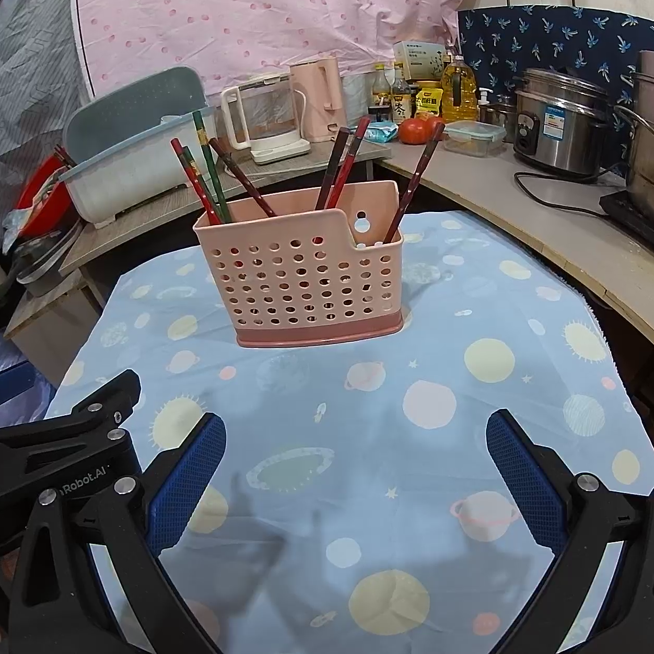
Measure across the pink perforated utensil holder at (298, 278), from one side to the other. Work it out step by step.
Physical span: about 16.2 cm
Edges: (293, 191), (311, 345)
Span in the image = sqrt((311 - 293)^2 + (345 - 191)^2) = 155 px
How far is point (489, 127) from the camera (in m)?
0.715
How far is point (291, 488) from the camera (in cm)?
23.3
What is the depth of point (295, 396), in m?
0.299
